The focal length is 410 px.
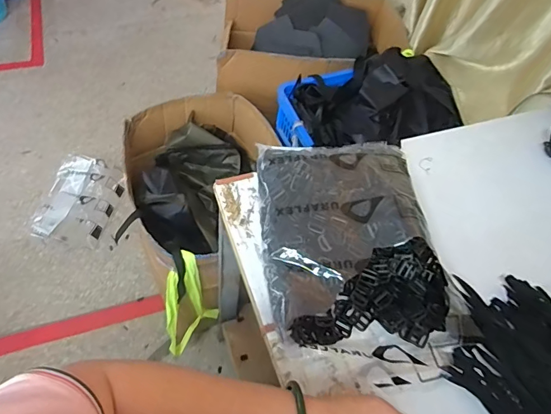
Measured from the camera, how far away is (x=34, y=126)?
1594 mm

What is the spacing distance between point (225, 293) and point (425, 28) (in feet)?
3.078

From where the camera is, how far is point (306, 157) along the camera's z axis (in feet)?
2.220

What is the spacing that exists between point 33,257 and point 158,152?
0.560 metres

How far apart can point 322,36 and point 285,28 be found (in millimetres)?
139

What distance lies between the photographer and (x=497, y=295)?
0.653 metres

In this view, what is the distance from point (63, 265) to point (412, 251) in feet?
3.756

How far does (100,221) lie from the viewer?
140.2 centimetres

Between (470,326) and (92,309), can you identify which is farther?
(92,309)

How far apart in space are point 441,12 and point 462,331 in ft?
3.139

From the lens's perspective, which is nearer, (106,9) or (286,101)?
(286,101)

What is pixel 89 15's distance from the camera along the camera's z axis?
2.094 metres

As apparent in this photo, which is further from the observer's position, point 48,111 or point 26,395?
point 48,111

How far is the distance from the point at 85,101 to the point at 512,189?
1654mm

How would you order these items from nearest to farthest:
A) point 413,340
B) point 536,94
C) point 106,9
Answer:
point 413,340, point 536,94, point 106,9

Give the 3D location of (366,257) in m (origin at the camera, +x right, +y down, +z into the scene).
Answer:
(0.131, 0.073, 0.622)

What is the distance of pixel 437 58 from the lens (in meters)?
1.194

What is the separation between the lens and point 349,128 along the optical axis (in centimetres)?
102.8

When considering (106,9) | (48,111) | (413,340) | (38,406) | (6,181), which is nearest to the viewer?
(38,406)

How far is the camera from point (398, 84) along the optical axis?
42.77 inches

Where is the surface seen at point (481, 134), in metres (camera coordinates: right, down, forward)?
(0.397, -0.144, 0.829)

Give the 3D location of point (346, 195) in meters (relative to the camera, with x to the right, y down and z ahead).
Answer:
(0.109, -0.019, 0.656)

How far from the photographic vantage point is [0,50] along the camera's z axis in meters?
1.868
